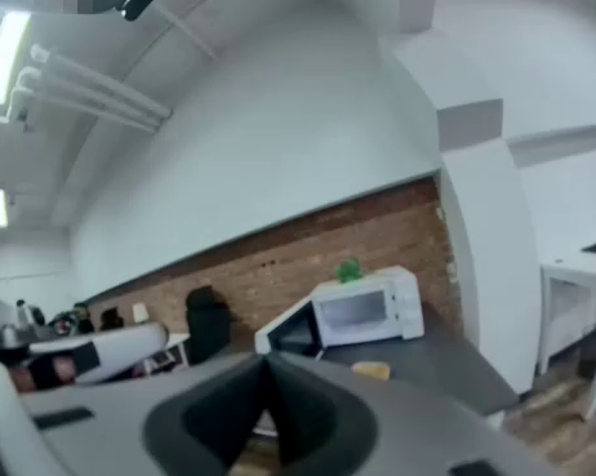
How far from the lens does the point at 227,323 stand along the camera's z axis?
3.890 feet

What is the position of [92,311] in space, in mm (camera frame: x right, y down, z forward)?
(-3958, 1358, 2338)

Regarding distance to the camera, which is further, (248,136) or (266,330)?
(248,136)

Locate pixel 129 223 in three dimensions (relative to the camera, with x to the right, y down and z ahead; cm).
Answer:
(-175.9, -19.6, 160.1)

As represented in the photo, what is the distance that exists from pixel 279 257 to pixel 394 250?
684 millimetres

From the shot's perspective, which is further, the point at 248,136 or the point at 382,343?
the point at 248,136

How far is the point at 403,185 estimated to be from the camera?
104.7 centimetres

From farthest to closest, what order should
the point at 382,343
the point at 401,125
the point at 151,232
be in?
1. the point at 151,232
2. the point at 401,125
3. the point at 382,343

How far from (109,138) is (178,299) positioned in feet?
7.391

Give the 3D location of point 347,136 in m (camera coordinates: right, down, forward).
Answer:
(0.278, -0.551, 1.014)

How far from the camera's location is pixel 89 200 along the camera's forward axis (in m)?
2.084

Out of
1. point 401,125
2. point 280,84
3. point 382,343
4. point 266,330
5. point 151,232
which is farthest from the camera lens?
point 151,232

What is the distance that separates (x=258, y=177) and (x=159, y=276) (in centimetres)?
143.5

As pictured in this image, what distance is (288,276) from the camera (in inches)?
48.15

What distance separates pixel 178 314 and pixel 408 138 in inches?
85.42

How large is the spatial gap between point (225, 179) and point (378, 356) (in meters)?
1.287

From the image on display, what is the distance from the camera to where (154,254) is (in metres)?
1.451

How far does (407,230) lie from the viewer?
40.80 inches

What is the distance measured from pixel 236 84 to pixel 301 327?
1672mm

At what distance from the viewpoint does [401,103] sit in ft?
3.054

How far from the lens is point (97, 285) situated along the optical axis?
1.934 metres

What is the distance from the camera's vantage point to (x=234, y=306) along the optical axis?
4.387ft

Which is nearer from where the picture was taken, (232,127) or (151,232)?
(232,127)
